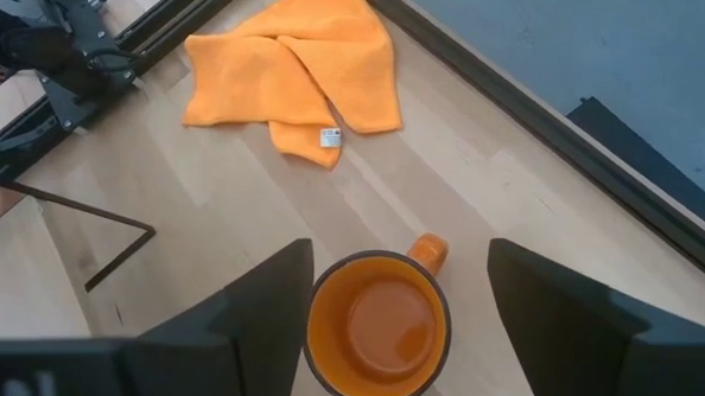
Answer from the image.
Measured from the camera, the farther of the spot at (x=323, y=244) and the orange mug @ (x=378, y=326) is the spot at (x=323, y=244).
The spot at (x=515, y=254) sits 0.09 meters from the camera.
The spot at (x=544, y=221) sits 0.37 meters from the camera.
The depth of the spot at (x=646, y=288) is 0.33 meters.
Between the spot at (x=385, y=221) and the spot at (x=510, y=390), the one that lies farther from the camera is the spot at (x=385, y=221).
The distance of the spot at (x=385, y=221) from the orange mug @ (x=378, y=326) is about 0.11 meters.
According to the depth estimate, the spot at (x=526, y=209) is 0.37 meters from the camera.
